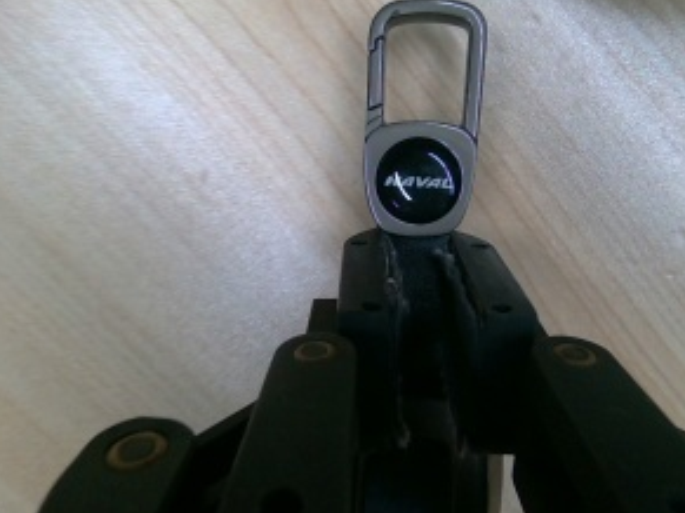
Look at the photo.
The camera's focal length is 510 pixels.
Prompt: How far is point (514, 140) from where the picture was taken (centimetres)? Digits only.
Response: 10.7

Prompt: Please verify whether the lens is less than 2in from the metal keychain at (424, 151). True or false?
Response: False

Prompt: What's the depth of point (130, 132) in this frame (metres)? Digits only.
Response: 0.113

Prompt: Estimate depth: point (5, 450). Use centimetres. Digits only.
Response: 13.4

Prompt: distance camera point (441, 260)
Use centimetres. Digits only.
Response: 8.9

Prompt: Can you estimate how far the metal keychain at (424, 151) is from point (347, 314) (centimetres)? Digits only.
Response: 3.0

